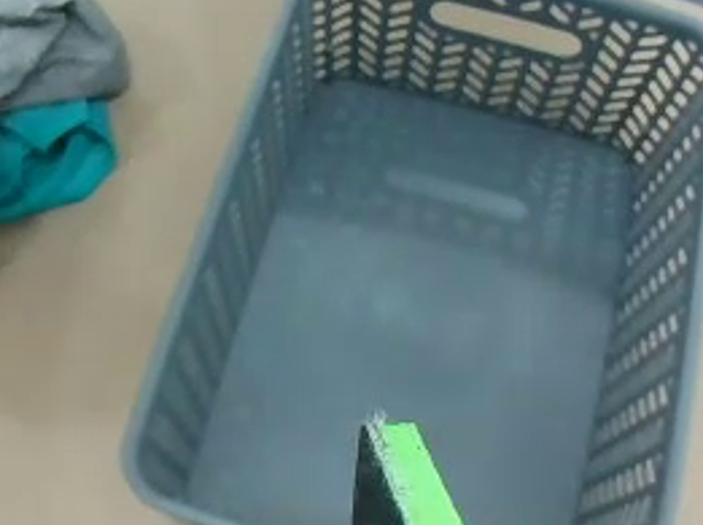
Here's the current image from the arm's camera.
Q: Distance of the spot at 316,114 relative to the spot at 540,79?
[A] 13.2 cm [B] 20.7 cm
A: A
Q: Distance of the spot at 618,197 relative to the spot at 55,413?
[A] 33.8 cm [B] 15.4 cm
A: A
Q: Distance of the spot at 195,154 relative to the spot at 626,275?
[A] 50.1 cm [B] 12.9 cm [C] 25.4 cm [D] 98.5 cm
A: C
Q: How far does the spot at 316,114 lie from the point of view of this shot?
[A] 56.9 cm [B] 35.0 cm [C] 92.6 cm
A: A
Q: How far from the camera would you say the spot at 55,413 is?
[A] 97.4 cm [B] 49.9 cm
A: B
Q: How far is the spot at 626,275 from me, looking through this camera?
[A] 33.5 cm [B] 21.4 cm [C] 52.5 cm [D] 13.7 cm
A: C
